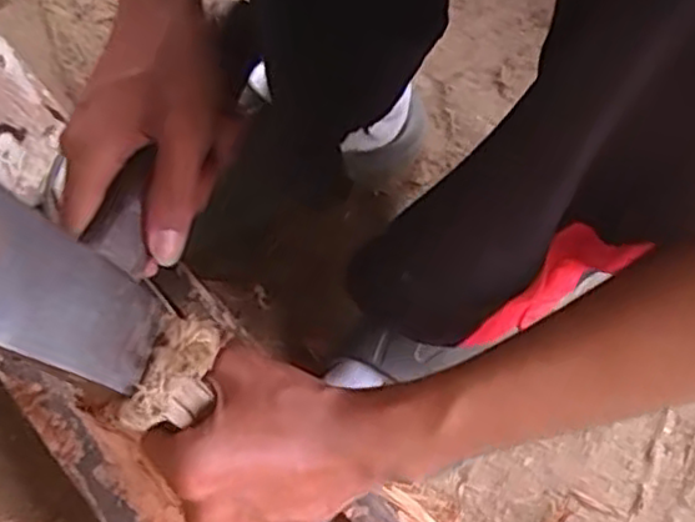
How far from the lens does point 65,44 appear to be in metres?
0.655

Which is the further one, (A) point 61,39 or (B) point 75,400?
(A) point 61,39

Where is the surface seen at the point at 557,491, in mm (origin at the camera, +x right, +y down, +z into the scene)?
(138, 152, 523)

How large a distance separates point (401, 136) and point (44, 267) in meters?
0.320

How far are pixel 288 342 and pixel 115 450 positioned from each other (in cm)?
14.7

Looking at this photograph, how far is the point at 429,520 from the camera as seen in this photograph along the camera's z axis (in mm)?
513

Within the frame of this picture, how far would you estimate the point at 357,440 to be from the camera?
37.8 cm

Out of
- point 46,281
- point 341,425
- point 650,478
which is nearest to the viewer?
point 46,281

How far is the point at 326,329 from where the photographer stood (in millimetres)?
570

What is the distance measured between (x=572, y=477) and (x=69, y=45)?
512 millimetres

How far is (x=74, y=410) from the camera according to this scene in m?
0.478

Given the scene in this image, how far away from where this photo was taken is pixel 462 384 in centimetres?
36.7

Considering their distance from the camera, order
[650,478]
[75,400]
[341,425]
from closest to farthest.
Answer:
[341,425]
[75,400]
[650,478]

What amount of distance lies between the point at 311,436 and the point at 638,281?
0.542 ft

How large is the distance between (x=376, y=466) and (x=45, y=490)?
0.260m

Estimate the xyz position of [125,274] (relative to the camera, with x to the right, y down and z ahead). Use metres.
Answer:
(-0.107, 0.006, 0.379)

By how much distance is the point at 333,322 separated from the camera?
22.41 inches

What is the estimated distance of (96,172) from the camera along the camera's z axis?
14.79 inches

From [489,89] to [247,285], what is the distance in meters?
0.258

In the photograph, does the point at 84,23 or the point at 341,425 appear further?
the point at 84,23

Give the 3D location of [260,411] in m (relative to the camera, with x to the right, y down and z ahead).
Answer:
(-0.043, 0.074, 0.387)

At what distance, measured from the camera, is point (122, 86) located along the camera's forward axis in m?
0.375

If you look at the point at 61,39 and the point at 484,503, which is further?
the point at 61,39
